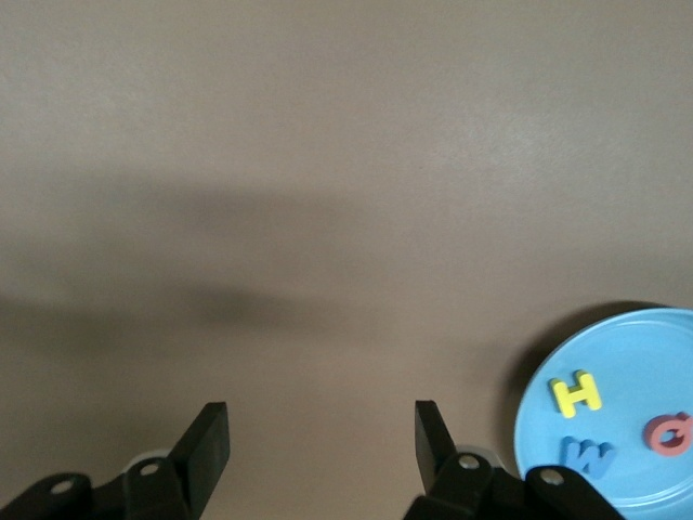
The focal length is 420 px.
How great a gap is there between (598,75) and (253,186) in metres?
0.251

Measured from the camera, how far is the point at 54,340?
0.341 m

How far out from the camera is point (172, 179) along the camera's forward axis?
1.012ft

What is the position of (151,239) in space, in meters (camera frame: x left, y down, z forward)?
(0.151, -0.017, 0.319)

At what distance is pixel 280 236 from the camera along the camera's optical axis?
314 mm

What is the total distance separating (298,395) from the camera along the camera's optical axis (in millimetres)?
341

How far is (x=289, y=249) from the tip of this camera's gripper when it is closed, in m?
0.171

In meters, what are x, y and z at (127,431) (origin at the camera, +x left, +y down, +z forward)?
(0.190, 0.145, 0.355)

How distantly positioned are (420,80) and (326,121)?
0.071m

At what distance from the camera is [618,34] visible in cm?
27.6

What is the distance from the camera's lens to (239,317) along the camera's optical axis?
329mm

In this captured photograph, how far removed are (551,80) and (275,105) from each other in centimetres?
19.1

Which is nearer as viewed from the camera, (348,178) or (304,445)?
(348,178)

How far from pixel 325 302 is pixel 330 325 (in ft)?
0.062

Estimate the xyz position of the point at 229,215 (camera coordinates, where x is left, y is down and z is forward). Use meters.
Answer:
(0.090, -0.035, 0.312)

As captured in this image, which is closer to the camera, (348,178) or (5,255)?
(348,178)

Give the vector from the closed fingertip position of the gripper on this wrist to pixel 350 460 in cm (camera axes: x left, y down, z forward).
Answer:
(-1.2, 10.8, 18.8)

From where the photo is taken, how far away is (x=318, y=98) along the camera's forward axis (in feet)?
0.959

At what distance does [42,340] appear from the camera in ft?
1.119

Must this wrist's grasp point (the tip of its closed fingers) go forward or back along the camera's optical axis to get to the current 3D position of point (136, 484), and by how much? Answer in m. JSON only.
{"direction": "back", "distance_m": 0.061}

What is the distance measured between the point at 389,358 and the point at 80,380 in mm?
258

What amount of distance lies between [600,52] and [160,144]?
12.28 inches

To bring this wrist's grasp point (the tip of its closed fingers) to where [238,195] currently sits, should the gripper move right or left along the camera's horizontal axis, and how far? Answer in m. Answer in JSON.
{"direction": "left", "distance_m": 0.071}

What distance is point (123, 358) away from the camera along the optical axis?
34.1 centimetres
